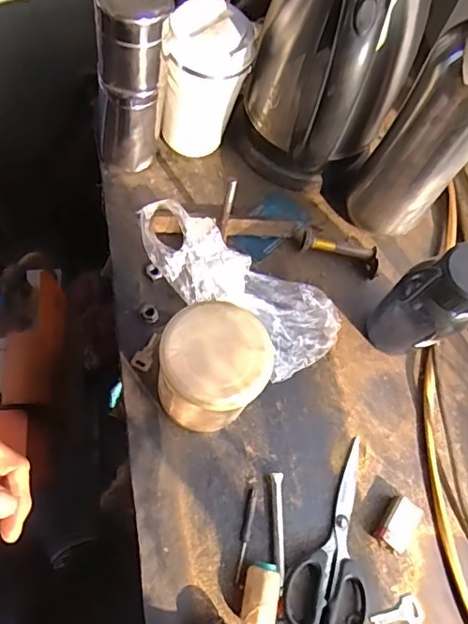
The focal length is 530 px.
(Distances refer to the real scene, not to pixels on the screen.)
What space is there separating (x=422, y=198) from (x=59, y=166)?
86.5cm

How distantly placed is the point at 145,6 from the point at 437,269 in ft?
0.99

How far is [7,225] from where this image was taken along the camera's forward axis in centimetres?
116.9

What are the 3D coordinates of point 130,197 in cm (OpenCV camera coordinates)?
(-10.9, -11.6, 54.2)

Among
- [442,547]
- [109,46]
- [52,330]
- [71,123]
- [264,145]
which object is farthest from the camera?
[71,123]

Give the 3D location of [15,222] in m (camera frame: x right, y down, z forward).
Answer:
(-0.538, -0.213, 1.251)

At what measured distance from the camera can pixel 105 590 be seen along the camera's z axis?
1.02m

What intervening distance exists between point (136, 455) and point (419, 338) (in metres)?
0.27

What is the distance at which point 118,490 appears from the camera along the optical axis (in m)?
1.02

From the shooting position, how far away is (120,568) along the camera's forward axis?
1042 mm

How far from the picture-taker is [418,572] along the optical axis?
464mm

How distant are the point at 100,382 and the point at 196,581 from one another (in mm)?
790

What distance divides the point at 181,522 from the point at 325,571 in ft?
0.42

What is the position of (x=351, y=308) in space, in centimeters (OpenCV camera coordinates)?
(11.8, -0.1, 55.7)

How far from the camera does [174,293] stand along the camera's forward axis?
0.52m

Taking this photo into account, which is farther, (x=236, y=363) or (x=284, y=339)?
(x=284, y=339)

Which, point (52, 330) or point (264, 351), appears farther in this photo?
point (52, 330)

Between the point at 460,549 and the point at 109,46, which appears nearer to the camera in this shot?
the point at 109,46

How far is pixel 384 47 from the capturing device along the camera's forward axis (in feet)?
1.49

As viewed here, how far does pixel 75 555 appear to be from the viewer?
103.5 centimetres

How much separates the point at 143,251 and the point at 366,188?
23.1 cm

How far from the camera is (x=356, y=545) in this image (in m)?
0.46

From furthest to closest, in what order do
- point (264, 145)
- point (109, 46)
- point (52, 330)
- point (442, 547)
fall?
1. point (52, 330)
2. point (264, 145)
3. point (442, 547)
4. point (109, 46)
